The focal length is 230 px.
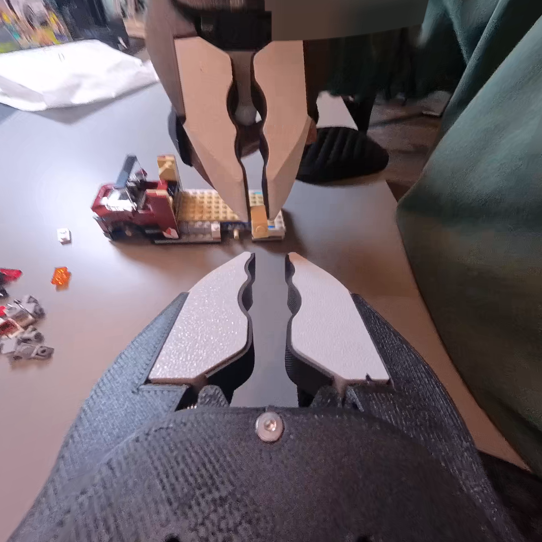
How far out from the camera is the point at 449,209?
21.1cm

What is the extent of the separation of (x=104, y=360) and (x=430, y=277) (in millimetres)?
286

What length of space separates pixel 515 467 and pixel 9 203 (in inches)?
18.98

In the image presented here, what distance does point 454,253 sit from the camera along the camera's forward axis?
20.0 centimetres

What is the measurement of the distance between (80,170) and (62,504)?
14.06 inches

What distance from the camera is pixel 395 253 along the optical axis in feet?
0.850

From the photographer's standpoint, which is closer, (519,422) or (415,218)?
(519,422)

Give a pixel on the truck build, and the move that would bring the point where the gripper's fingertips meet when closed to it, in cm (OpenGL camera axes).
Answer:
[187,212], offset (-8.5, 5.1, -9.0)

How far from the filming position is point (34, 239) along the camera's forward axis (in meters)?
0.218

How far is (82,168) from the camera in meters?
0.289

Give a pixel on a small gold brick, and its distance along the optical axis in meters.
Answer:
(259, 224), 0.118 meters

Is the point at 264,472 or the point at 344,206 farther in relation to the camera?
the point at 344,206

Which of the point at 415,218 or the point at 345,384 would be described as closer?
the point at 345,384

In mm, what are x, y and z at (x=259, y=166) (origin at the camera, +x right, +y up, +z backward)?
(-17, 153, -334)

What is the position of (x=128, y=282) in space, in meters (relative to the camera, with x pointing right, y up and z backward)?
(-0.127, -0.010, -0.203)

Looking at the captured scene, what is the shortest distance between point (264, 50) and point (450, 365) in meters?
0.255

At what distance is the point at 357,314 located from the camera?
85 millimetres

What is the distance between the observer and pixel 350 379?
63 millimetres

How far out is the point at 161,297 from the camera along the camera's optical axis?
7.79 inches
